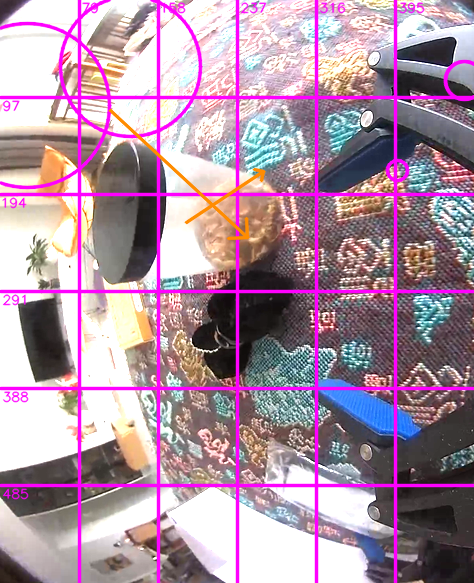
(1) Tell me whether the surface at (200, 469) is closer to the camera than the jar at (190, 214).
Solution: No
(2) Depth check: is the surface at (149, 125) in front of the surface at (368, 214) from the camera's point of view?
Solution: No
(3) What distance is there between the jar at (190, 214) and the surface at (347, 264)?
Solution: I'd say 4.1 inches.
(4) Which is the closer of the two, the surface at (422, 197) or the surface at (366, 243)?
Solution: The closer one is the surface at (422, 197).
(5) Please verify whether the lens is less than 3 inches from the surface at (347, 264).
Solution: No
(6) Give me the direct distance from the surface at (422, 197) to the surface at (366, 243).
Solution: Around 2.0 inches, point to point.
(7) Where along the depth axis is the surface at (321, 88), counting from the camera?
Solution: Roughly 5.1 inches.
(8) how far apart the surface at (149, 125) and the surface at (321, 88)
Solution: Best guess: 11.6 inches.
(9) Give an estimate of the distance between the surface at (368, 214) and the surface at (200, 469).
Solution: About 17.5 inches.
